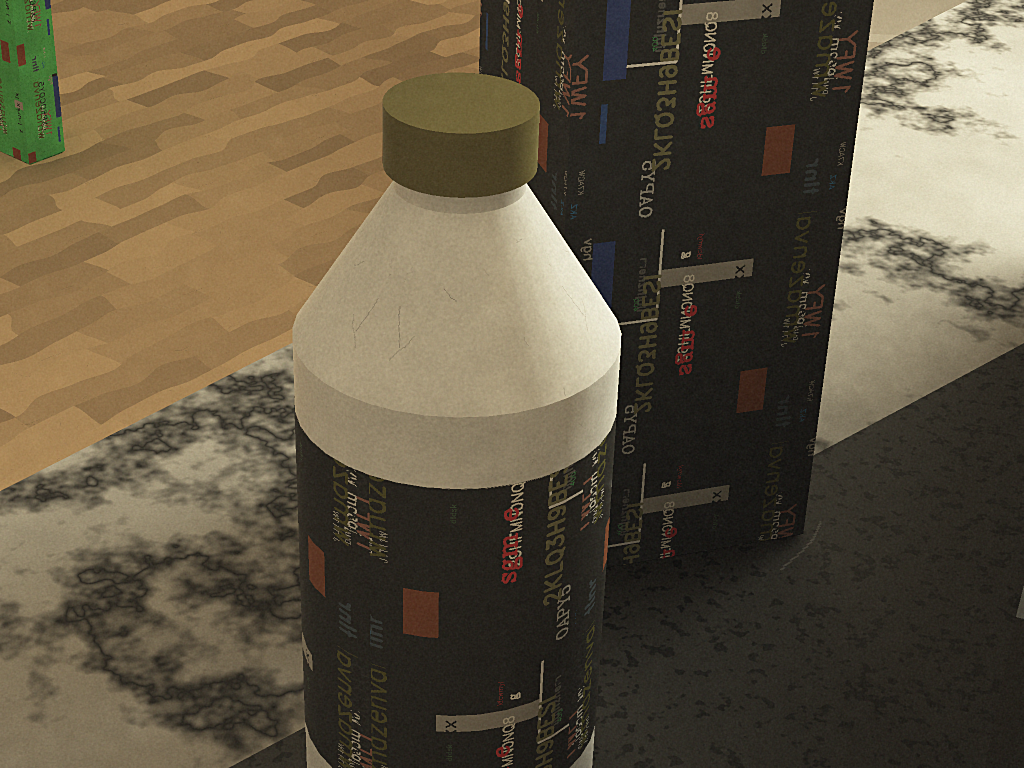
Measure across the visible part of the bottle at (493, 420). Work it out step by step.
Real size ≈ 6.5 cm
Edge pixels: (295, 420), (615, 420)
Apparent size = 615 - 295 = 320 px
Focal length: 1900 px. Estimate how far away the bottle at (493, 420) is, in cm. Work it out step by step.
Distance = focal length * real size / apparent size = 1900 * 6.5 / 320 = 38.6 cm
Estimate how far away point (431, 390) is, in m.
0.359
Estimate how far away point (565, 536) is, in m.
0.384
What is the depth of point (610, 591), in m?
0.503
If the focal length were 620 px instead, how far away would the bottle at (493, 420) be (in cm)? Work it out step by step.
Distance = focal length * real size / apparent size = 620 * 6.5 / 320 = 12.6 cm
